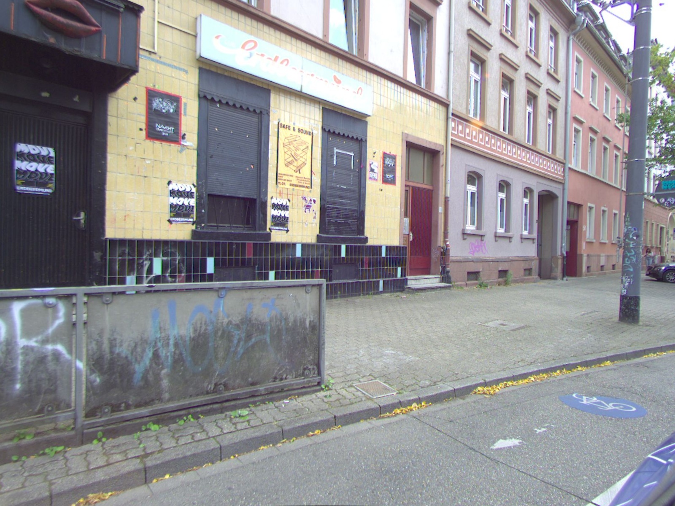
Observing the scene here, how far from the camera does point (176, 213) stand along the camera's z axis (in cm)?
646

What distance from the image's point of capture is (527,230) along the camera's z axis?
16.5 m

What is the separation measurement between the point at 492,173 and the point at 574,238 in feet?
33.7

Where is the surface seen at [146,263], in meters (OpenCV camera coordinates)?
(-2.82, 0.15, 6.08)

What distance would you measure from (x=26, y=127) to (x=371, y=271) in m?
6.78

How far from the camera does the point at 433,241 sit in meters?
11.9

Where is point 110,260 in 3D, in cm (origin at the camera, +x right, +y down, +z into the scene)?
(-315, 10, 572)

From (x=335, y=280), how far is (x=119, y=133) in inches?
187

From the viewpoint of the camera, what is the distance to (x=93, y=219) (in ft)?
18.6

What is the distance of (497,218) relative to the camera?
1424 centimetres

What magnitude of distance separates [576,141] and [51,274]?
69.4 ft

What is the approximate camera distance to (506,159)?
1447cm

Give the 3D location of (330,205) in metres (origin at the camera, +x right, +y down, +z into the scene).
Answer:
(-0.15, -0.96, 8.83)

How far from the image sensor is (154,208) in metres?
6.27

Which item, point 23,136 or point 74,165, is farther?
point 74,165

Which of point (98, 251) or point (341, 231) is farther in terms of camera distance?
point (341, 231)

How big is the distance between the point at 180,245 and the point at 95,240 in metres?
1.16

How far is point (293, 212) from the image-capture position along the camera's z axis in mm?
8136

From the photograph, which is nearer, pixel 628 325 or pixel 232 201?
pixel 232 201

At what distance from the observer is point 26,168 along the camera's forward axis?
17.2 ft

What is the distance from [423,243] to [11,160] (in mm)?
9219

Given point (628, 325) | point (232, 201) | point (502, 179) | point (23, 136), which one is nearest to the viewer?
point (23, 136)

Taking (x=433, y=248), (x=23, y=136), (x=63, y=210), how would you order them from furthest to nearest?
1. (x=433, y=248)
2. (x=63, y=210)
3. (x=23, y=136)
